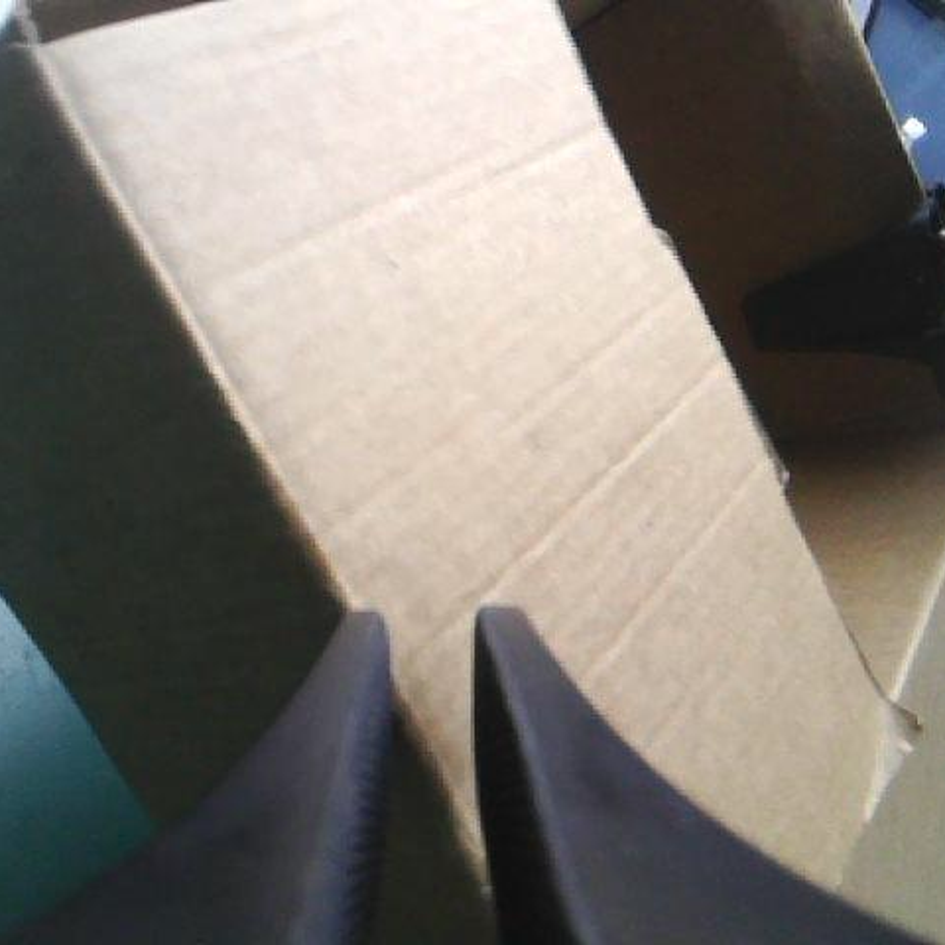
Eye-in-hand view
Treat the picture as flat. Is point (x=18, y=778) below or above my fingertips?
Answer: Point (x=18, y=778) appears below the fingertips in the picture.
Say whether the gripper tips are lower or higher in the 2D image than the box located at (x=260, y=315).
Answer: In the 2D image, the gripper tips appear lower than the box located at (x=260, y=315).
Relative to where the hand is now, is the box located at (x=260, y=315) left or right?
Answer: It's left for the box located at (x=260, y=315).
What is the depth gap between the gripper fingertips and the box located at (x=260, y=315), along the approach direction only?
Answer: 2.2 centimetres.
